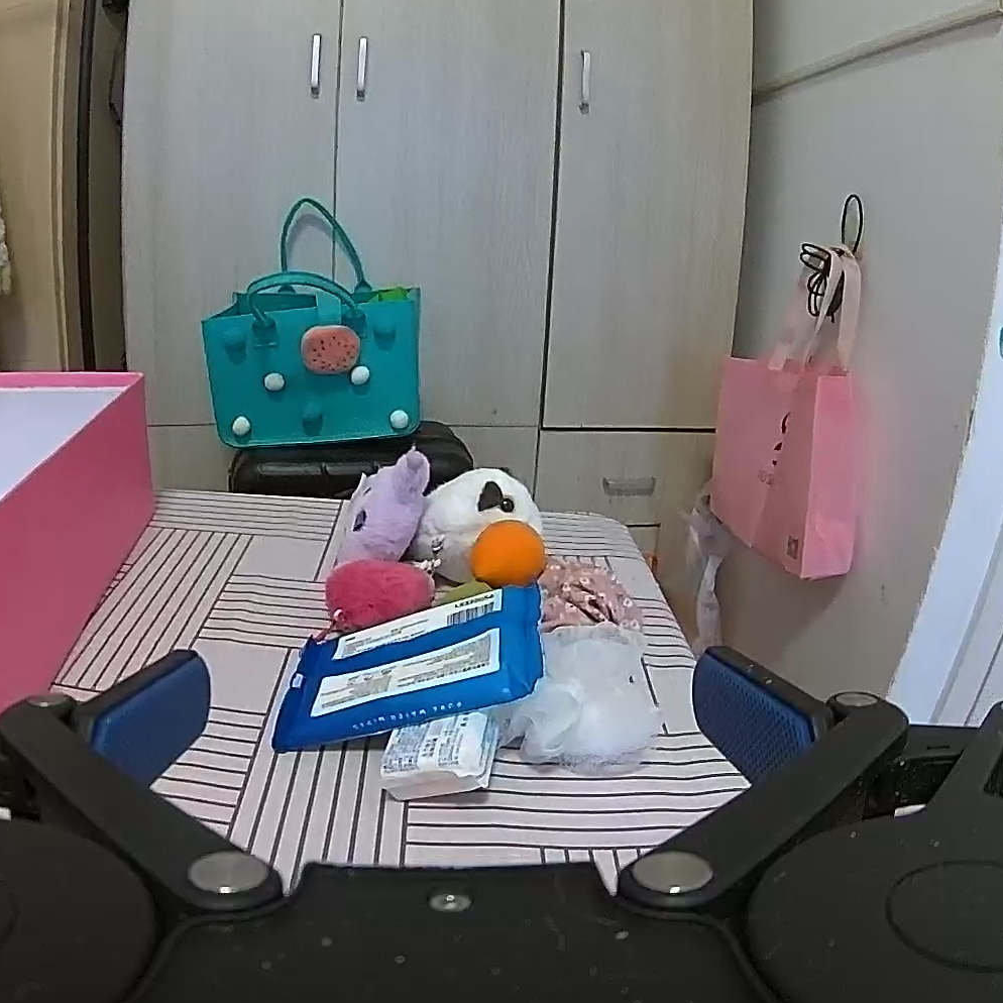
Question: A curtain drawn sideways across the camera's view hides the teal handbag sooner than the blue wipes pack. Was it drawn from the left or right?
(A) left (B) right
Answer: A

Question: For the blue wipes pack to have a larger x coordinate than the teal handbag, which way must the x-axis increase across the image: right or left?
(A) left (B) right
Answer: B

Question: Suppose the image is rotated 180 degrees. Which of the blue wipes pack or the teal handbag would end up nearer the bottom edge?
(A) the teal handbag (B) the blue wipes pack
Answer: A

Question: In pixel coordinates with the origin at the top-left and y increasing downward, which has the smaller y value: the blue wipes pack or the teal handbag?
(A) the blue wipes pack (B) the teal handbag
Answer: B

